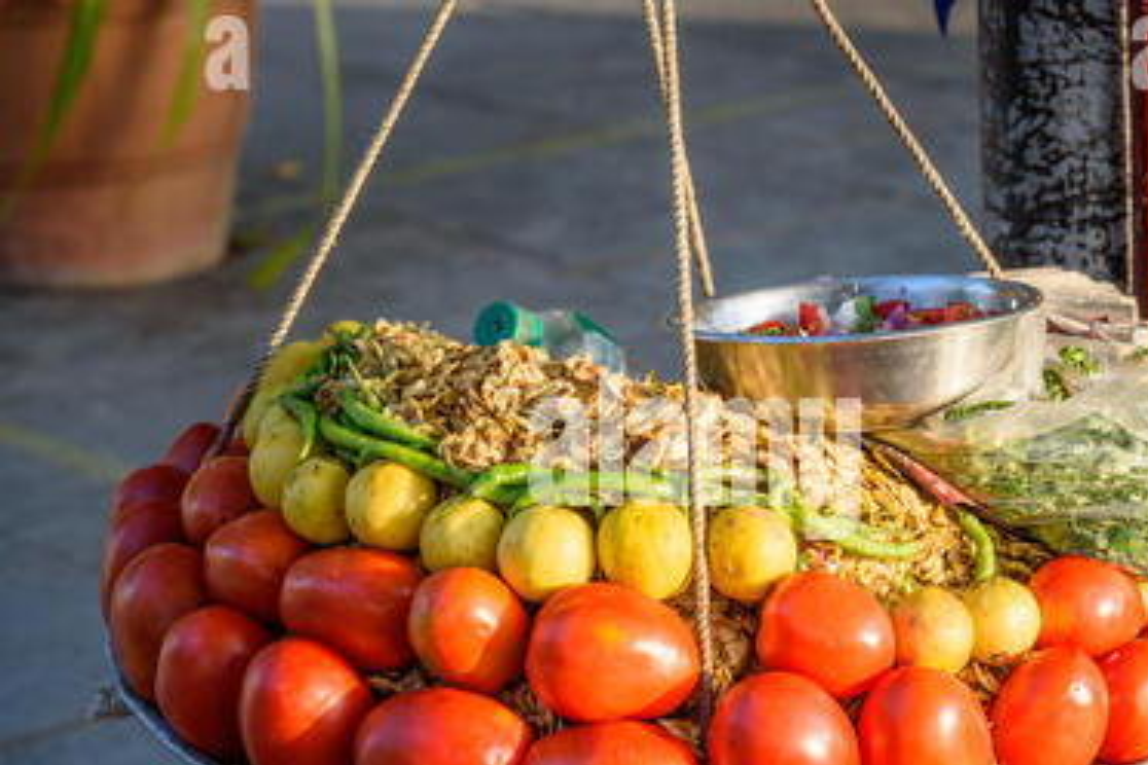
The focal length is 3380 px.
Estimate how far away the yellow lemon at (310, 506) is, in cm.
143.6
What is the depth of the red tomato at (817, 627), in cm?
136.3
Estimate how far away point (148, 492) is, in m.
1.568
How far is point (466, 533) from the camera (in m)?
1.387
